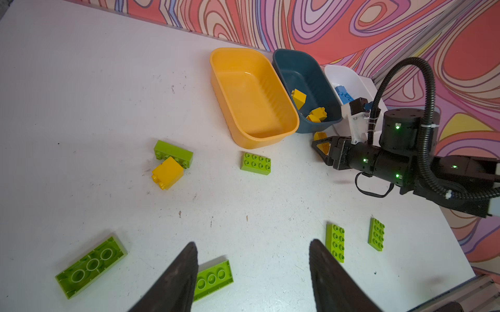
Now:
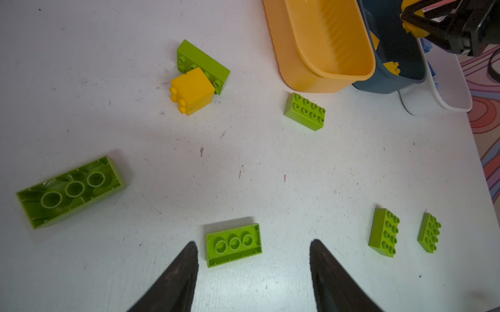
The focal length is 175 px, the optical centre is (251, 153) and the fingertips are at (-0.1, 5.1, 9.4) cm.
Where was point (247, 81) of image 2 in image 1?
[208, 152]
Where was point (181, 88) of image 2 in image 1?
[159, 175]
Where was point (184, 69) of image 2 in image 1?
[160, 158]
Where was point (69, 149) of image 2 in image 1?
[85, 236]
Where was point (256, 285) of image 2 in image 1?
[234, 309]
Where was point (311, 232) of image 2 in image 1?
[274, 256]
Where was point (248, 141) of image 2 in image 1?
[215, 197]
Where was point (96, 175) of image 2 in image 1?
[106, 251]
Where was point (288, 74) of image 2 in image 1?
[237, 140]
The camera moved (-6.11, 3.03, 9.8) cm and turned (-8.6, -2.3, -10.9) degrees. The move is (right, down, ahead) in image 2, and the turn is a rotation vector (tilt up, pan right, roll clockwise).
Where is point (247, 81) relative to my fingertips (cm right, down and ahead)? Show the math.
In image 1: (208, 152)
Lens distortion: small, but non-square pixels can throw off triangulation
Depth ~ 26.8 cm
Right of the camera ~ -0.7 cm
Down from the camera ~ -10.2 cm
From the fingertips = (right, down, depth) - fingertips = (-0.7, -10.2, 26.8) - (-0.1, 5.1, 9.4) = (-0.6, -15.3, 17.4) cm
Between the fingers? no
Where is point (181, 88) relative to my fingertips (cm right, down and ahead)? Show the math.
In image 1: (159, 175)
Lens distortion: small, but non-square pixels can throw off triangulation
Depth ~ 19.7 cm
Right of the camera ~ -7.9 cm
Down from the camera ~ -6.8 cm
From the fingertips = (right, down, depth) - fingertips = (-7.9, -6.8, 19.7) - (-0.1, 5.1, 9.4) = (-7.8, -11.9, 10.3) cm
Between the fingers? no
